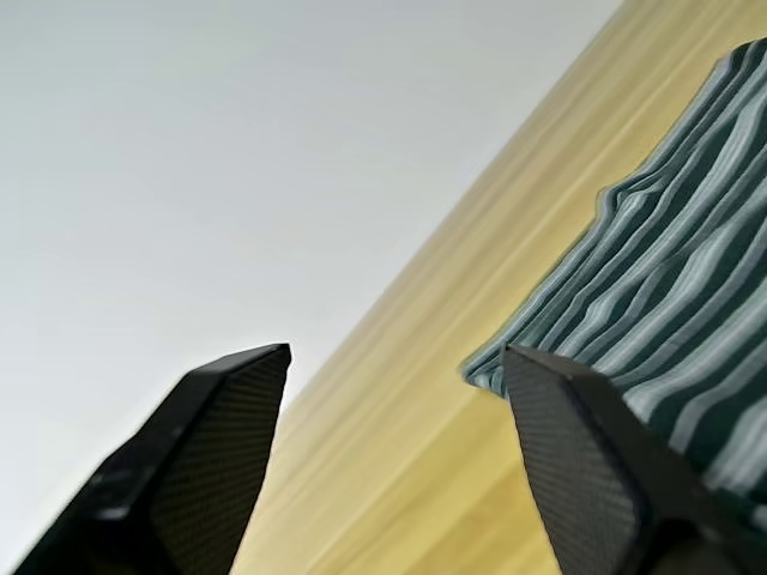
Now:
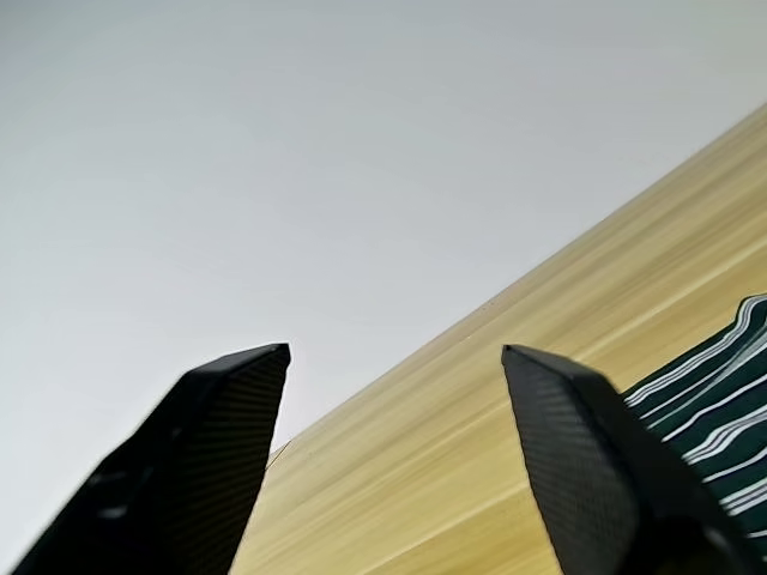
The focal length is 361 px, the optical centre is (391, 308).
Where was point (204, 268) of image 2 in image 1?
[115, 292]
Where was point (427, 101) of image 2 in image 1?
[311, 71]
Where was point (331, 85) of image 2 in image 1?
[206, 69]
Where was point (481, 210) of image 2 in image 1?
[391, 173]
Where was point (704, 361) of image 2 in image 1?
[599, 257]
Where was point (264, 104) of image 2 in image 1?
[137, 102]
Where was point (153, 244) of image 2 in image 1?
[51, 279]
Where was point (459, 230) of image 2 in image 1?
[375, 197]
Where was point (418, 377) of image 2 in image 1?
[368, 348]
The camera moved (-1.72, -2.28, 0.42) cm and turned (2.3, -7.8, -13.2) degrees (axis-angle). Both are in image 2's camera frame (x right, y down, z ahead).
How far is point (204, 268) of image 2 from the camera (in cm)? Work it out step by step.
In image 1: (115, 292)
Lens distortion: small
Without the rotation = (115, 292) rotated by (-2.3, 7.8, 13.2) degrees = (195, 255)
Shift in y = 255 - 268 = -13 px
Pixels from centre = 255 - 308 = -53 px
Depth = (focal length · move down - pixels from centre · move ahead) / shift = (361 · (-2.28) - (-53) · 0.42) / (-13) = (-823.08 - (-22.26)) / (-13) = -800.82 / (-13) = 61.6 cm
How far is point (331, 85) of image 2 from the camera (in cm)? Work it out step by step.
In image 1: (206, 69)
Lens distortion: small
Without the rotation = (206, 69) rotated by (-2.3, 7.8, 13.2) degrees = (320, 72)
Shift in y = 72 - 85 = -13 px
Pixels from centre = 72 - 308 = -236 px
Depth = (focal length · move down - pixels from centre · move ahead) / shift = (361 · (-2.28) - (-236) · 0.42) / (-13) = (-823.08 - (-99.12)) / (-13) = -723.96 / (-13) = 55.7 cm
